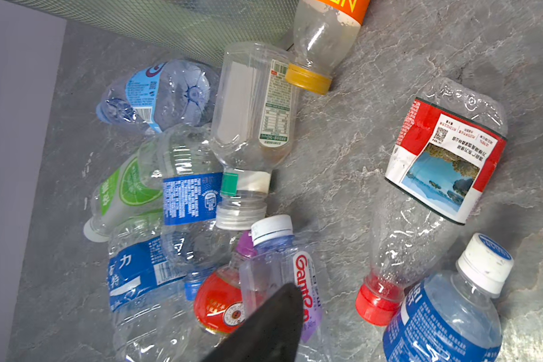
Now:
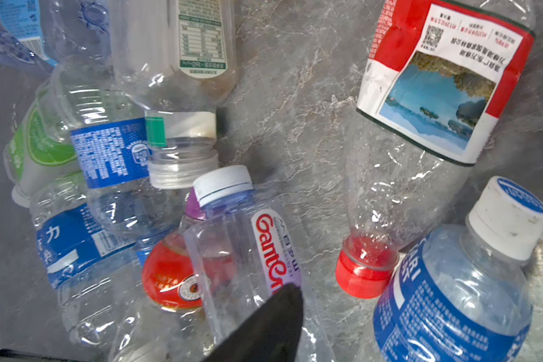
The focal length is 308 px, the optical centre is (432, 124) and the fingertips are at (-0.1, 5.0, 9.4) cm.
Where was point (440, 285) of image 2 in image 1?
[435, 305]
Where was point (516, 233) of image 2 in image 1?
[489, 271]
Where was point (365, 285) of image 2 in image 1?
[378, 314]
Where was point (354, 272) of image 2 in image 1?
[372, 302]
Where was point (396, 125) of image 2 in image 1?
[412, 191]
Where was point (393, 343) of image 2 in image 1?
[398, 352]
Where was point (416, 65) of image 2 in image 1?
[428, 152]
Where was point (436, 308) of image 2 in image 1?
[431, 322]
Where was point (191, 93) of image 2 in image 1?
[259, 157]
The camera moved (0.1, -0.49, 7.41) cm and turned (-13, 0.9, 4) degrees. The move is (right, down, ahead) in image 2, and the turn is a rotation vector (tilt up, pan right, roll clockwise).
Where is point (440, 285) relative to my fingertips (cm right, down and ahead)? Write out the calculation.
Same point in image 1: (435, 305)
Lens distortion: small, but non-square pixels can throw off triangulation
Depth ≈ 12.6 cm
Right of the camera ≈ 0.3 cm
Down from the camera ≈ 6.2 cm
Offset = (right, down, depth) − fingertips = (0.3, 6.2, 12.6) − (-0.1, 5.0, 9.4) = (0.4, 1.2, 3.2) cm
Would closing now pinch that exact spot? no
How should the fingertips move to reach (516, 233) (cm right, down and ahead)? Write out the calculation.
Same point in image 1: (489, 271)
Lens distortion: small, but non-square pixels can throw off triangulation
Depth ≈ 12.7 cm
Right of the camera ≈ 3.5 cm
Down from the camera ≈ 4.2 cm
Offset = (right, down, depth) − fingertips = (3.5, 4.2, 12.7) − (-0.1, 5.0, 9.4) = (3.6, -0.8, 3.3) cm
Would closing now pinch that exact spot? no
